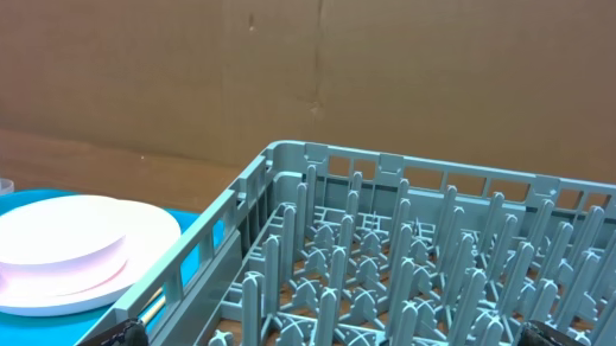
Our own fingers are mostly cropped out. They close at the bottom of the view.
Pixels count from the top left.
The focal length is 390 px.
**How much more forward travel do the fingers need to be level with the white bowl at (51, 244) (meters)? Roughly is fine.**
0.20

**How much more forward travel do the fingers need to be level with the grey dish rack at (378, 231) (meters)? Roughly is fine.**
0.34

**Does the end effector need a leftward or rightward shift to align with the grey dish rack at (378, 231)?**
right

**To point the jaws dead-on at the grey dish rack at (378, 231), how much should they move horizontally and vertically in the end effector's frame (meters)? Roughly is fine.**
0.05 to the right and 0.16 down

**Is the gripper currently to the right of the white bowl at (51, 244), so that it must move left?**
yes

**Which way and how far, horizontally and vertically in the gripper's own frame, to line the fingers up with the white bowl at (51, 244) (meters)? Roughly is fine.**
0.24 to the left and 0.10 down

